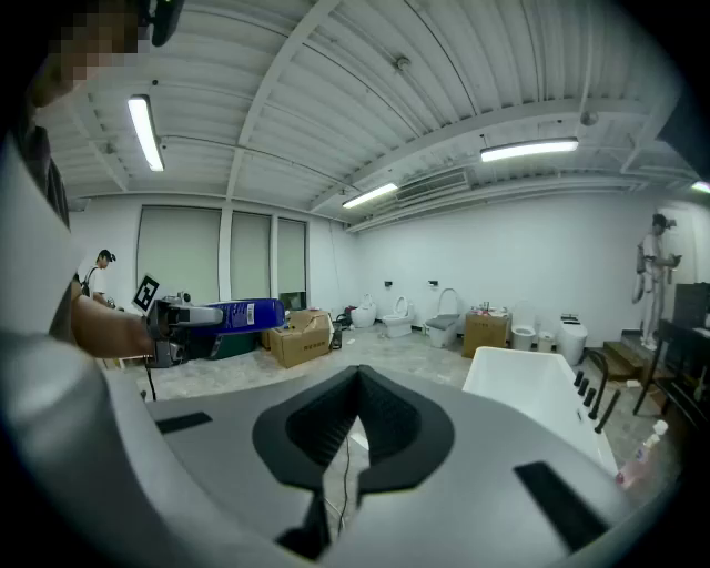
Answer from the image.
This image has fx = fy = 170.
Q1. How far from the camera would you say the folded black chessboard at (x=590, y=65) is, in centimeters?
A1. I'd need a view that shows the folded black chessboard, and this one doesn't.

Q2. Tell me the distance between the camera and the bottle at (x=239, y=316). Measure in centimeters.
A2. 22 centimetres

